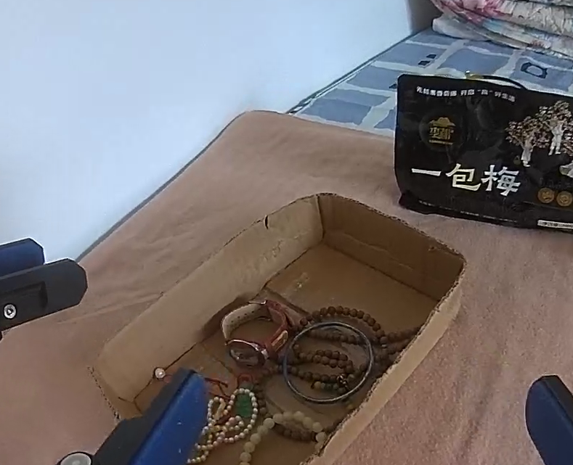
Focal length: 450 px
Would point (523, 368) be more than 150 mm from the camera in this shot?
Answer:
Yep.
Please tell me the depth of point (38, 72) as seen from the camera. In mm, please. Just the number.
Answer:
410
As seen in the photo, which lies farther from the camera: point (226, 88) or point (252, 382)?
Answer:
point (226, 88)
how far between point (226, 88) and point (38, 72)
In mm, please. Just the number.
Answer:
295
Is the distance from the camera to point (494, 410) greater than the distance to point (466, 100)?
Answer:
Nope.
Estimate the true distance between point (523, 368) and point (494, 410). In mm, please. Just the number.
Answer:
47
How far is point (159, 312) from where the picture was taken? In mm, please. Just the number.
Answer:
342
